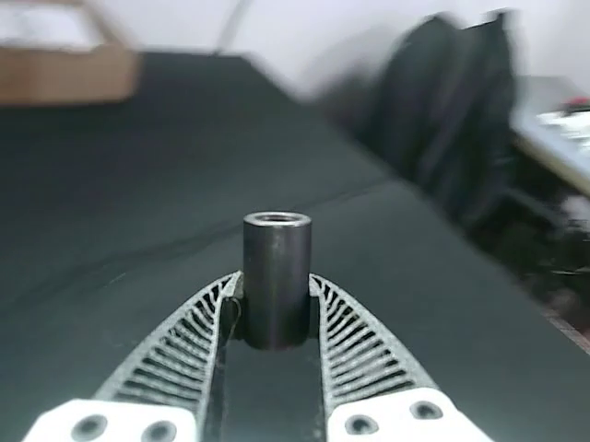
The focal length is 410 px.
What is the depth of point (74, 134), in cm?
33.4
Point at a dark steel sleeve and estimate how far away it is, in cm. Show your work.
Pixel: (277, 237)
Edge pixels: (243, 280), (308, 280)
Size in pixels = 308 - 243 = 65 px
Real size: about 1.9 cm
Depth = focal length * real size / size in pixels = 410 * 1.9 / 65 = 12.0 cm
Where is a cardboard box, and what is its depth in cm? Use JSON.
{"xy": [38, 77], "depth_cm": 33.4}
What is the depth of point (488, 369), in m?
0.31
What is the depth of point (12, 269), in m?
0.23
